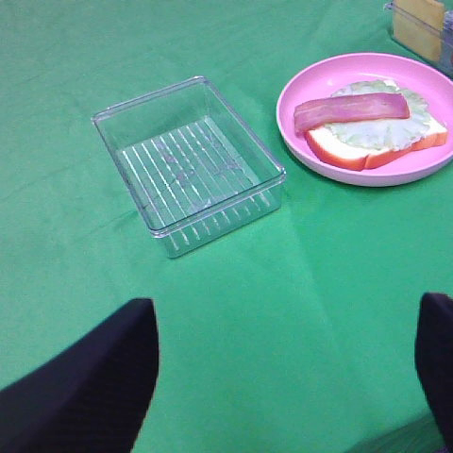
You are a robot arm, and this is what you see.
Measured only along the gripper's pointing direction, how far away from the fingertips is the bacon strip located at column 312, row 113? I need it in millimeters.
418 millimeters
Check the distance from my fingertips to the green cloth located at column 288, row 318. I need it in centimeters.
27.3 centimeters
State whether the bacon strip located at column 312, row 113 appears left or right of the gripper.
right
